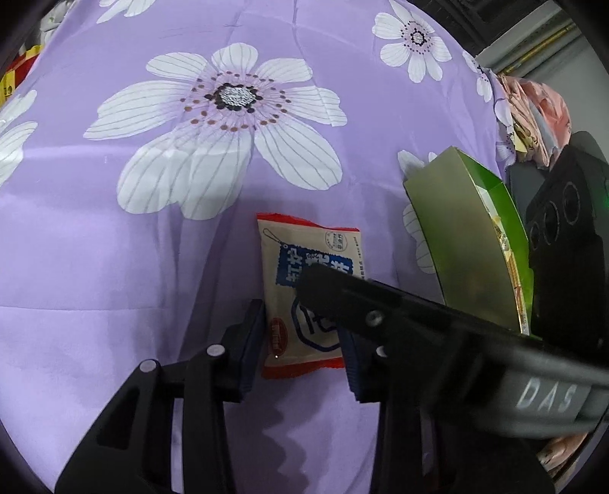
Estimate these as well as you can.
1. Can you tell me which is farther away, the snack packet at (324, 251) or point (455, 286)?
Point (455, 286)
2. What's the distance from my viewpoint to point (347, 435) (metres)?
0.107 metres
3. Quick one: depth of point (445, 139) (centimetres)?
35.7 centimetres
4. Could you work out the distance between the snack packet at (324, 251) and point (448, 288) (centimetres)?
12.9 centimetres
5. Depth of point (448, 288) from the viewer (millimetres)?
178 millimetres
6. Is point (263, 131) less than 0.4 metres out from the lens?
Yes
